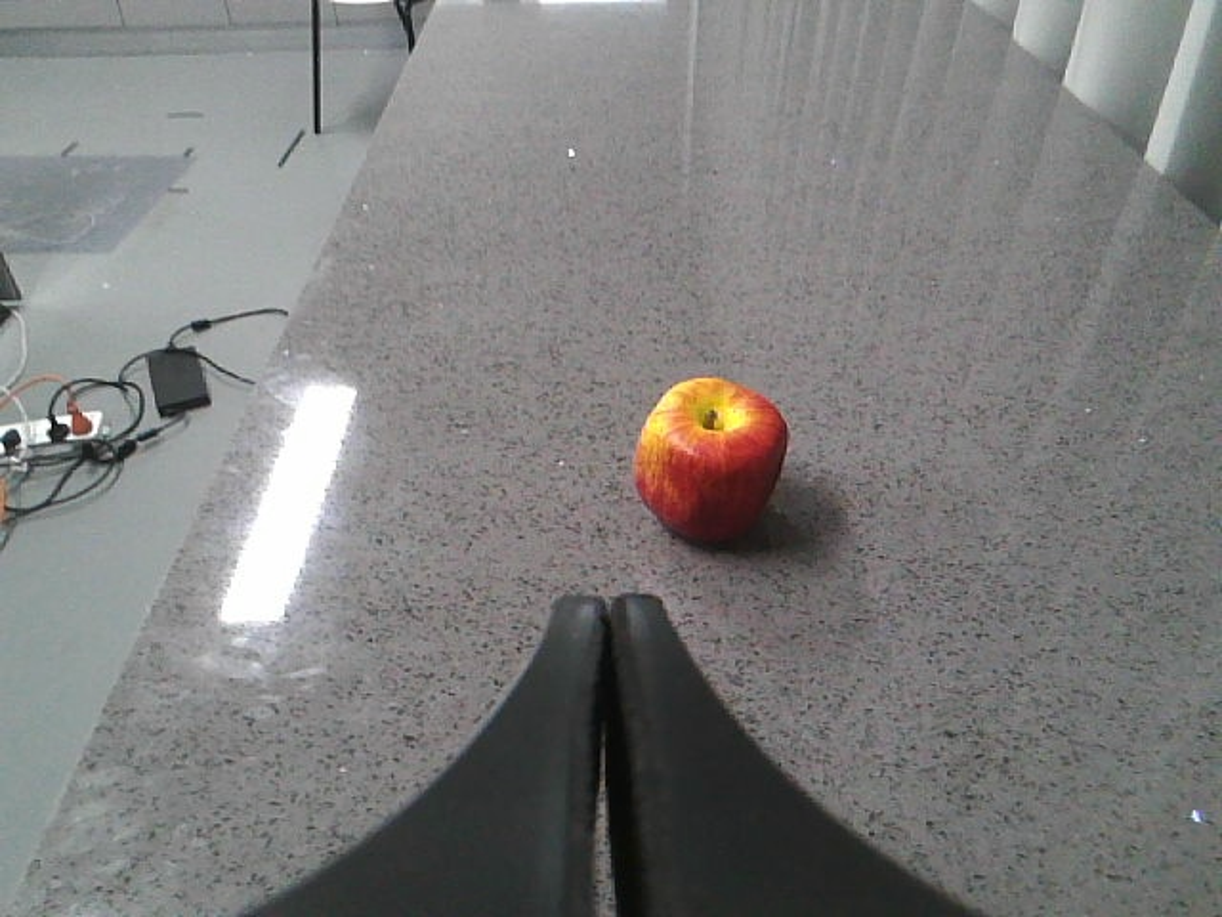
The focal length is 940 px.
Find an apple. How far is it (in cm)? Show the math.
Pixel: (715, 438)
Opposite edges: (678, 532), (737, 385)
Apparent size = sqrt((737 - 678)^2 + (532 - 385)^2) = 158 px
Physical size ≈ 7.4 cm
Distance = focal length * physical size / apparent size = 940 * 7.4 / 158 = 44.0 cm
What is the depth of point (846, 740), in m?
0.37
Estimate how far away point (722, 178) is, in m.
0.78
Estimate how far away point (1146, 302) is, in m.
0.62
